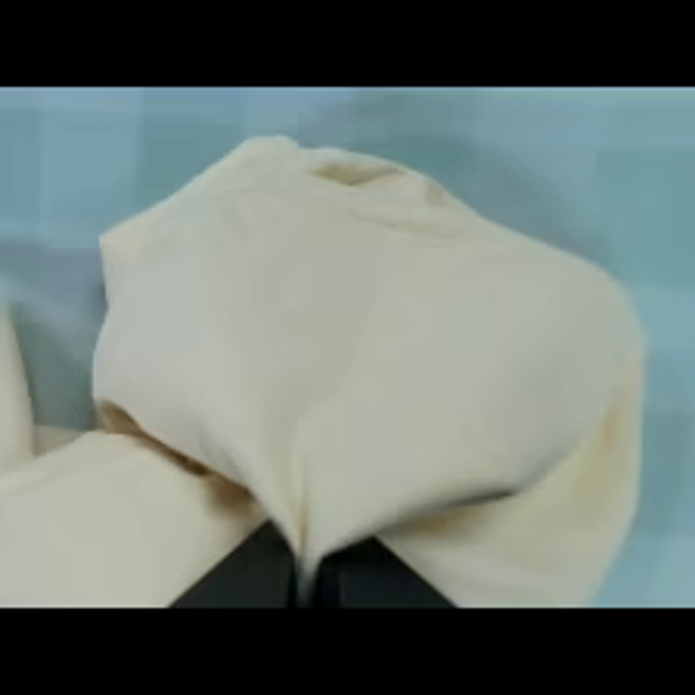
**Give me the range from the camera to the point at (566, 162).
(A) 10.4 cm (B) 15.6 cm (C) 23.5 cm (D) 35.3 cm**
C

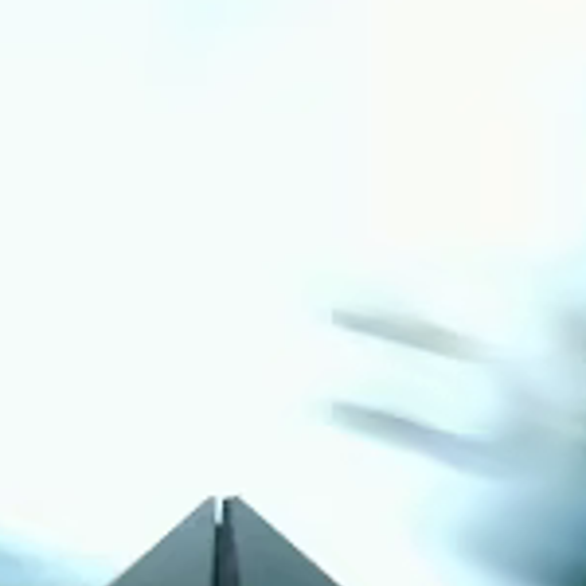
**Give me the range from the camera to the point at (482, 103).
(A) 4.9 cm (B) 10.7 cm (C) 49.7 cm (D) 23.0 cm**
C

